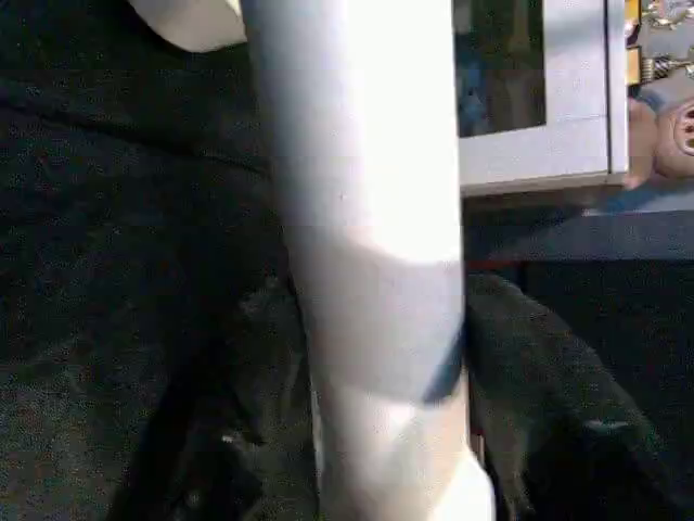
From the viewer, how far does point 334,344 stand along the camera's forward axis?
90 millimetres

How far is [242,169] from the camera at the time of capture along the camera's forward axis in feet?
0.567

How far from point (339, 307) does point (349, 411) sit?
0.025 metres

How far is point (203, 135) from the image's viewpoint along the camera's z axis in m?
0.153

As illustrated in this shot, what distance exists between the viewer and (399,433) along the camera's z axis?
0.309 feet

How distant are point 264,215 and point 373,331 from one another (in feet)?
0.367

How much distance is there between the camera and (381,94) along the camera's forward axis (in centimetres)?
7.4

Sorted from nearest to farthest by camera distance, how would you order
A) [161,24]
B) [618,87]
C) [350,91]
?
[350,91]
[161,24]
[618,87]

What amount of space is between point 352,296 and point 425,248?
0.056 ft

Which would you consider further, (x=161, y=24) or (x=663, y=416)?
(x=663, y=416)

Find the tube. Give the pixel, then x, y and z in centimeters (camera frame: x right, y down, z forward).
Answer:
(358, 217), at (0.3, -0.9, 8.0)

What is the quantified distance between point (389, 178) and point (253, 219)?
0.110 metres

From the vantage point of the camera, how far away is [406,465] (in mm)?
96

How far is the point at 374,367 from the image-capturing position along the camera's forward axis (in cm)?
9.0

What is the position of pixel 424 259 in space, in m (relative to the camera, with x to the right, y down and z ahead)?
(0.016, -0.001, 0.085)

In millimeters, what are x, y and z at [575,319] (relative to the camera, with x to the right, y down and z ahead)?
(315, 73, 579)

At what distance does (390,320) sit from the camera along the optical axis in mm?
86

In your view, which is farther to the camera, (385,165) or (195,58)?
(195,58)
